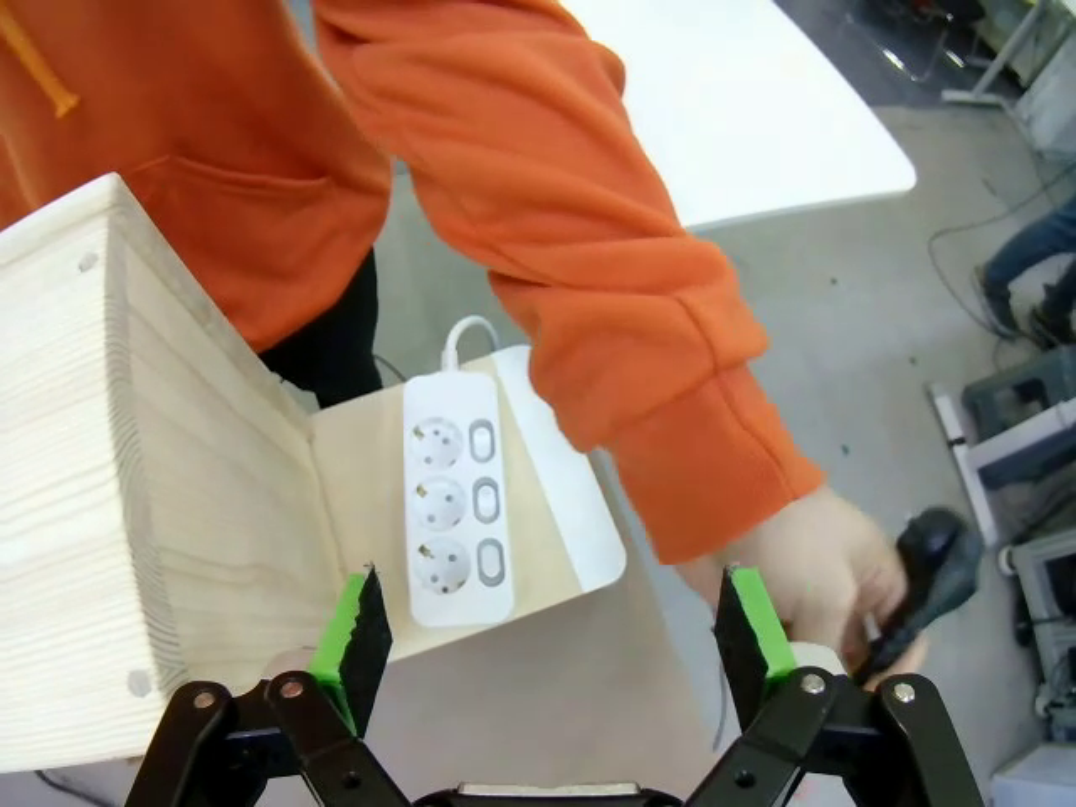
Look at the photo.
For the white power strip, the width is 3 inches.
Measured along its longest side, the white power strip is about 7 inches.
